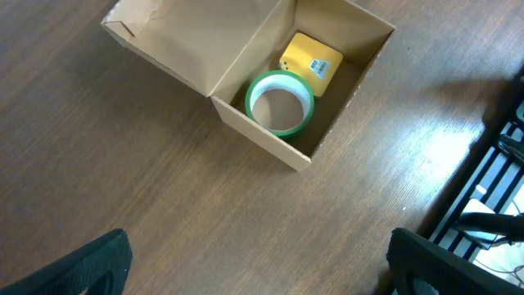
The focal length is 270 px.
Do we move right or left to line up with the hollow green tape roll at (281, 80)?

right

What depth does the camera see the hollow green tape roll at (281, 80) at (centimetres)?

37.6

